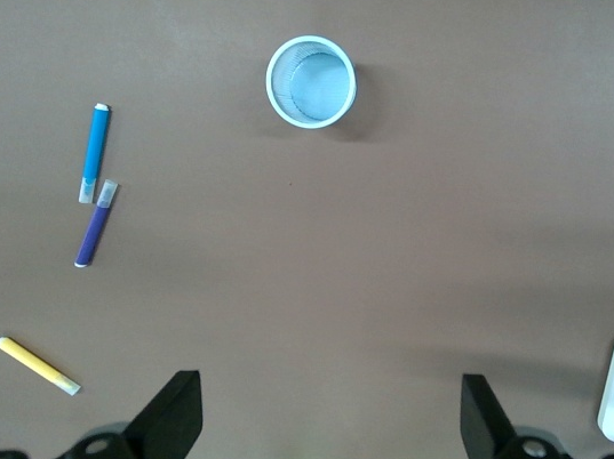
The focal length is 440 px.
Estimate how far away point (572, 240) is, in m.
0.567
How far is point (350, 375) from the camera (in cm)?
63.1
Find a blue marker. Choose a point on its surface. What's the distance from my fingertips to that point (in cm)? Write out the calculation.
Where the fingertips would meet: pixel (336, 383), depth ≈ 16.4 cm
Blue marker: pixel (102, 111), depth ≈ 55.4 cm
Forward = object depth − fingertip depth = 55.4 − 16.4 = 39.0 cm
Right of the fingertips ≈ -32.2 cm
Down from the fingertips ≈ -20.0 cm
Distance = √(forward² + right² + down²) = √(39.0² + (-32.2)² + (-20.0)²) = 54.4 cm
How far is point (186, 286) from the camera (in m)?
0.613
